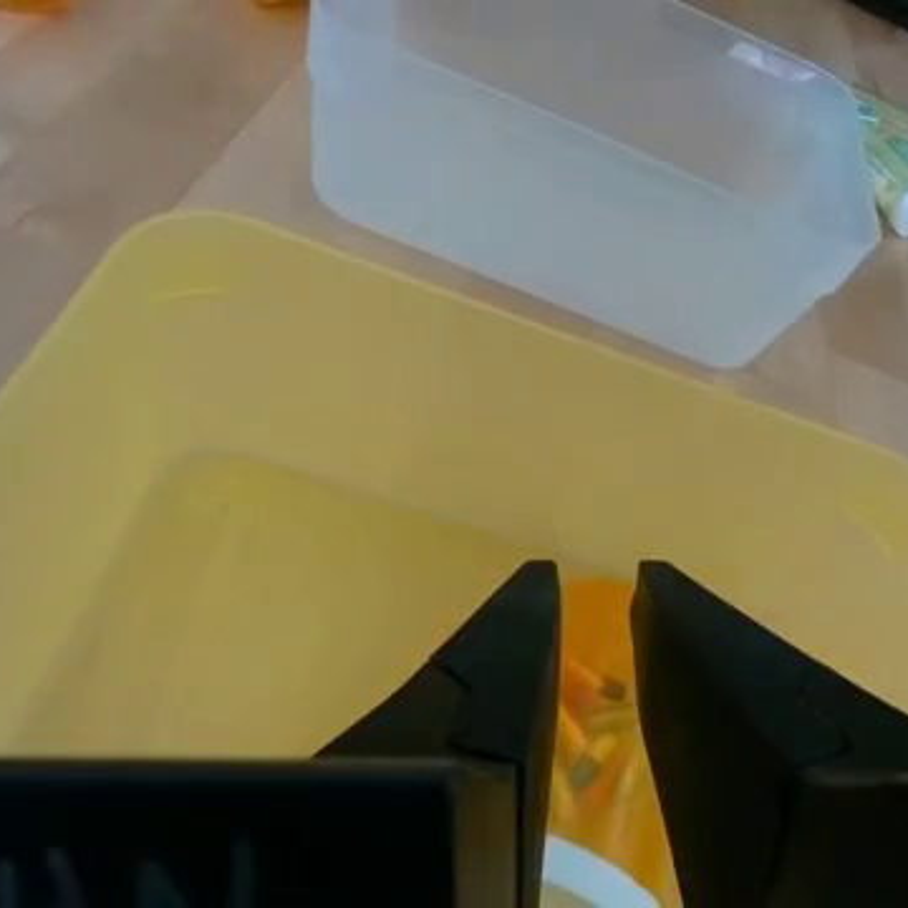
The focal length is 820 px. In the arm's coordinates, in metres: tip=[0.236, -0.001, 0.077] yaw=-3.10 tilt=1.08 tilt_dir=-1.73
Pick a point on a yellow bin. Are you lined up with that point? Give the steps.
Yellow bin: pixel (160, 402)
Going straight down, the gripper lands at: (421, 810)
Gap right in the picture: about -0.076 m
Gap up in the picture: about 0.081 m
Picture right, in the arm's axes = (cos(yaw), sin(yaw)) = (cos(-3.10), sin(-3.10)) = (-0.999, -0.042)
Picture up, in the arm's axes = (-sin(yaw), cos(yaw)) = (0.042, -0.999)
Move = gap right * picture right + gap up * picture up = -0.076 * (-0.999, -0.042) + 0.081 * (0.042, -0.999) = (0.079, -0.078) m
New position = tip + move = (0.236, -0.001) + (0.079, -0.078) = (0.315, -0.079) m
Distance to move = sqrt(0.079^2 + (-0.078)^2) = 0.111 m
Lined up (within 0.02 m)? 0.111 >= 0.02, so no
